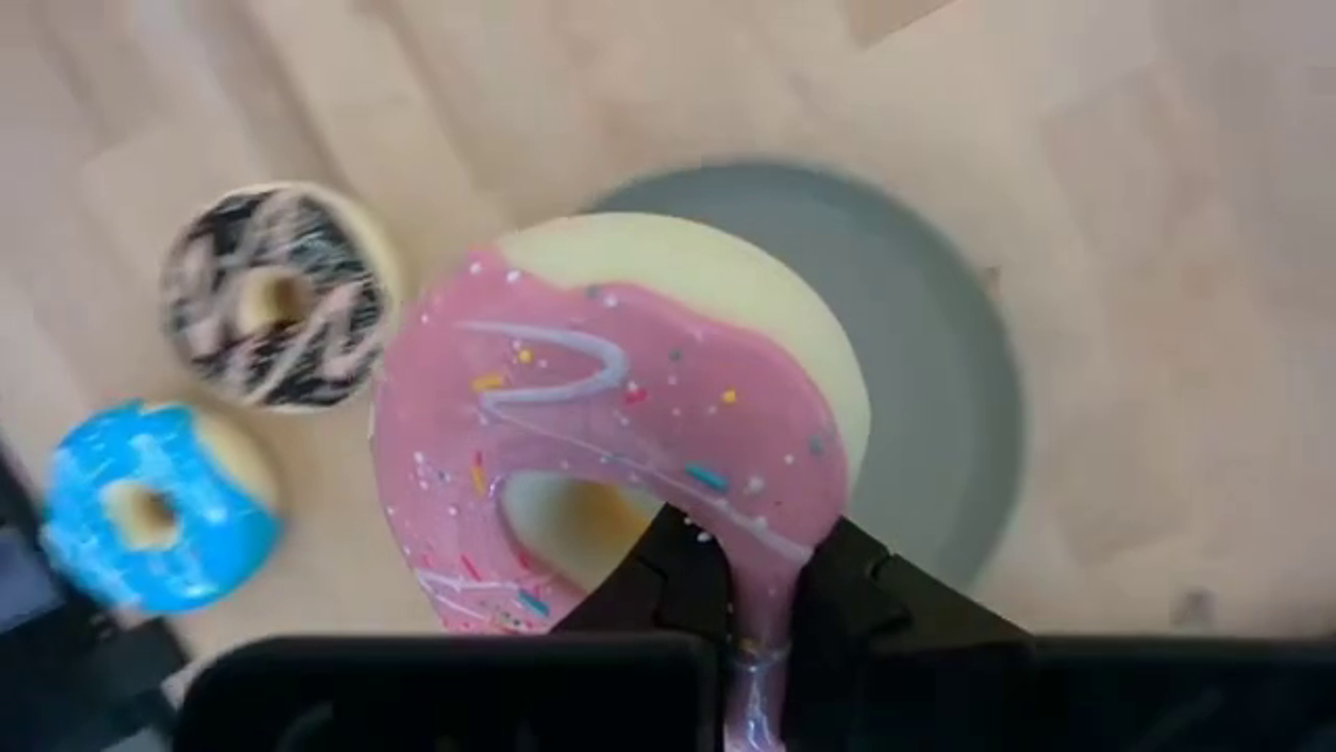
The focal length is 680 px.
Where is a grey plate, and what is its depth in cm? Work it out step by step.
Location: (934, 498)
Endpoints: (719, 165), (1009, 510)
Apparent span = sqrt((1009 - 719)^2 + (510 - 165)^2) = 451 px
Physical span ≈ 16.6 cm
Depth = focal length * physical span / apparent span = 680 * 16.6 / 451 = 25.0 cm
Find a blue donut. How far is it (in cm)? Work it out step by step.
Location: (140, 450)
Endpoints: (149, 610), (179, 405)
Apparent span = sqrt((179 - 149)^2 + (610 - 405)^2) = 207 px
Physical span ≈ 7.9 cm
Depth = focal length * physical span / apparent span = 680 * 7.9 / 207 = 26.0 cm
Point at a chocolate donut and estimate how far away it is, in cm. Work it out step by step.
Location: (280, 291)
Endpoints: (163, 297), (395, 297)
Apparent span = 395 - 163 = 232 px
Physical span ≈ 7.9 cm
Depth = focal length * physical span / apparent span = 680 * 7.9 / 232 = 23.2 cm
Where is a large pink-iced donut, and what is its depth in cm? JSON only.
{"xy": [623, 356], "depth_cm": 8.1}
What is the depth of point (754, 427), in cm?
7.9
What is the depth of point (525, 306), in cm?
8.4
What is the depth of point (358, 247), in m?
0.229
